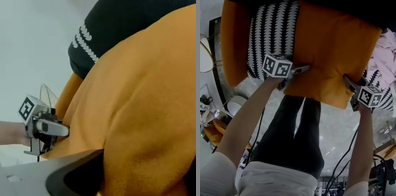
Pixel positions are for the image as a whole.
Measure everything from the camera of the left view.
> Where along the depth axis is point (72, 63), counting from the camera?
Around 0.747 m
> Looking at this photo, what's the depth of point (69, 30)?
Around 0.603 m
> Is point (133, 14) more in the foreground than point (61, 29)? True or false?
True
